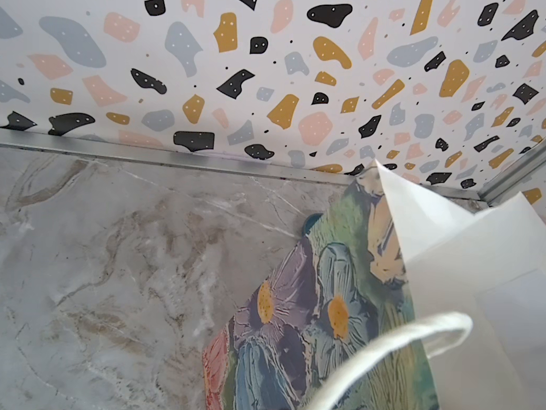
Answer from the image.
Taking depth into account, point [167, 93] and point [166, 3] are 99mm apart.
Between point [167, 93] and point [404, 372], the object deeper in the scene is point [167, 93].
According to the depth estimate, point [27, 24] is 338mm from the camera.
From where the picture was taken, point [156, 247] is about 384mm away.
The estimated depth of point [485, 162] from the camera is 721mm.
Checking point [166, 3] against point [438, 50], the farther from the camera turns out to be point [438, 50].
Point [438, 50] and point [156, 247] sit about 427mm from each other.
